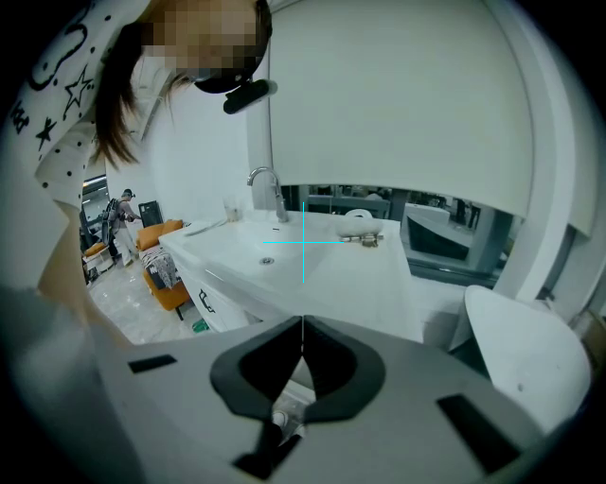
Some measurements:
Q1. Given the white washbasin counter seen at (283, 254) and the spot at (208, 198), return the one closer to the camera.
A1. the white washbasin counter seen at (283, 254)

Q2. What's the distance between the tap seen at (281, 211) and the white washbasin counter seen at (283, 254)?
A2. 191 millimetres

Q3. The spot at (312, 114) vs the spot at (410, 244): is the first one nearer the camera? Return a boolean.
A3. true

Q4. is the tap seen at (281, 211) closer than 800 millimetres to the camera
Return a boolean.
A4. true

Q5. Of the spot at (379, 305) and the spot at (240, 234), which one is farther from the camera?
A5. the spot at (240, 234)

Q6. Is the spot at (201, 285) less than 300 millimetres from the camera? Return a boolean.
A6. false

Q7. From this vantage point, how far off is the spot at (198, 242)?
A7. 604 millimetres

